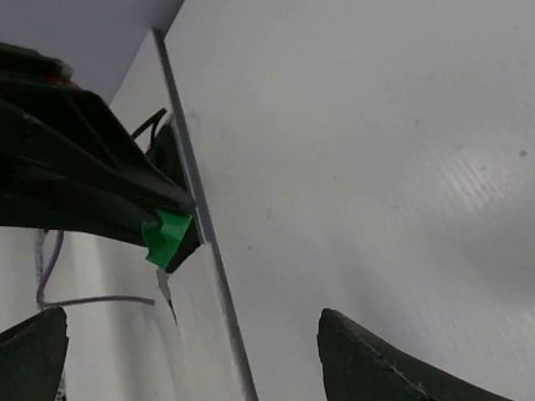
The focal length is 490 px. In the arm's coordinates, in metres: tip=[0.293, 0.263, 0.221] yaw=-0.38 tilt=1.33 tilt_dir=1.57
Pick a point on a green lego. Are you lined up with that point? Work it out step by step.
Green lego: pixel (165, 237)
Spot straight below the gripper: (530, 346)
Offset right in the picture ≈ -0.050 m
Offset up in the picture ≈ 0.041 m
Picture right, in the arm's axes = (cos(yaw), sin(yaw)) = (cos(-0.38), sin(-0.38)) = (0.929, -0.371)
Picture up, in the arm's axes = (-sin(yaw), cos(yaw)) = (0.371, 0.929)
Move = offset right × picture right + offset up × picture up = -0.050 × (0.929, -0.371) + 0.041 × (0.371, 0.929) = (-0.031, 0.057) m
New position = tip + move = (0.293, 0.263) + (-0.031, 0.057) = (0.262, 0.320) m
Distance to move = √((-0.031)² + 0.057²) = 0.065 m
Lined up (within 0.02 m)? 0.065 ≥ 0.02, so no
